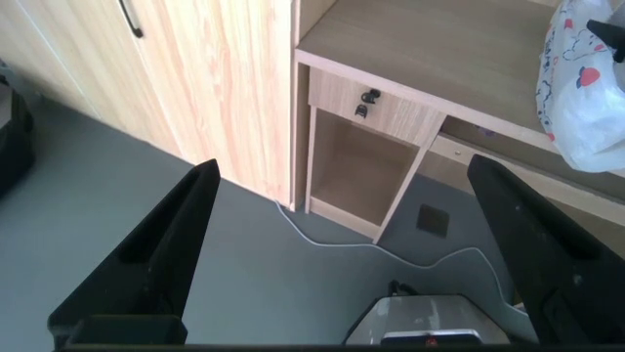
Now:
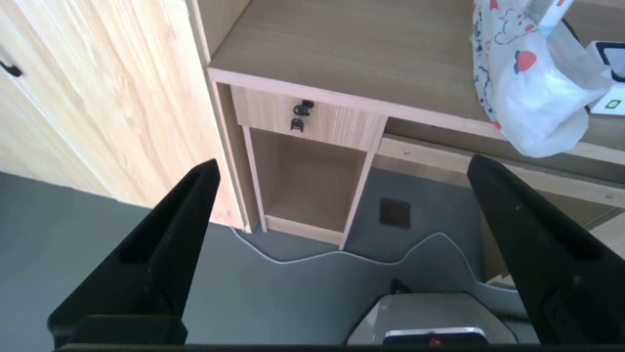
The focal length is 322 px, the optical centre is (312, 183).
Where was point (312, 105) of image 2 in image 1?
[378, 94]
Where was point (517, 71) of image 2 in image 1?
[578, 86]
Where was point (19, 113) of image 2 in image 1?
[128, 69]
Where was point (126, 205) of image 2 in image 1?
[189, 167]
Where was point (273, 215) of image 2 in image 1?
[318, 198]
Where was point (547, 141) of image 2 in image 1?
[598, 156]
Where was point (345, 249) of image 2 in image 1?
[378, 244]
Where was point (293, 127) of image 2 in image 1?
[357, 113]
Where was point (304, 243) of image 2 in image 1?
[340, 231]
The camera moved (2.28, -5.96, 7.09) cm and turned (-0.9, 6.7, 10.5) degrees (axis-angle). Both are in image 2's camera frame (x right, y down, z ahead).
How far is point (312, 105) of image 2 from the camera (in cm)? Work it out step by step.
Match in image 1: (378, 94)
Lens distortion: small
Without the rotation = (378, 94) rotated by (0.9, -6.7, -10.5) degrees = (322, 83)
Disparity in y = 83 - 105 = -22 px
Pixels from centre = 83 - 183 = -100 px
Depth = (focal length · move down - pixels from centre · move ahead) / disparity = (322 · (-5.96) - (-100) · 7.09) / (-22) = (-1919.12 - (-709)) / (-22) = -1210.12 / (-22) = 55.0 cm
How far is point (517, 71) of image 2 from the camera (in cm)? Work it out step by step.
Match in image 1: (578, 86)
Lens distortion: small
Without the rotation = (578, 86) rotated by (0.9, -6.7, -10.5) degrees = (501, 48)
Disparity in y = 48 - 71 = -23 px
Pixels from centre = 48 - 183 = -135 px
Depth = (focal length · move down - pixels from centre · move ahead) / disparity = (322 · (-5.96) - (-135) · 7.09) / (-23) = (-1919.12 - (-957.15)) / (-23) = -961.97 / (-23) = 41.8 cm
